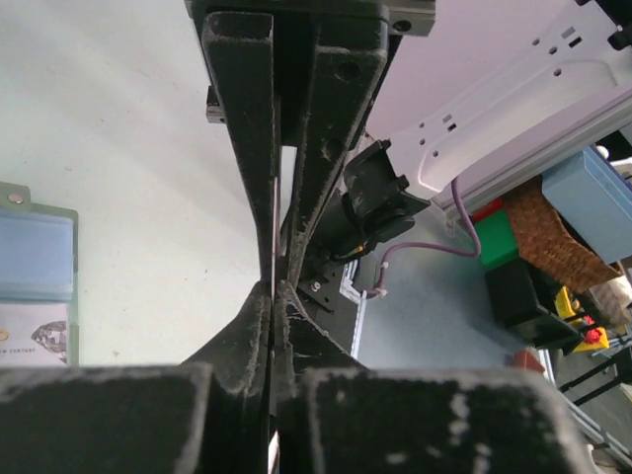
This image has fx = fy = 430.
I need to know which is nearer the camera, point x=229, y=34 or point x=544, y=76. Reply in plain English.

Comparing how far point x=229, y=34 and point x=544, y=76 are from the camera, the nearer is point x=229, y=34.

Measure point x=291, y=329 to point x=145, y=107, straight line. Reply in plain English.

distance from point x=291, y=329 to point x=145, y=107 is roughly 43.3 centimetres

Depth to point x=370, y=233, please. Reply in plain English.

The range from the camera to point x=370, y=233 is 46.9 centimetres.

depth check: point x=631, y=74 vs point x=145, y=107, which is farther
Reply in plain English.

Of point x=631, y=74 and point x=145, y=107, the one sitting further away is point x=145, y=107.

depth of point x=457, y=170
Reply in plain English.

The range from the camera to point x=457, y=170 is 41.5 centimetres.

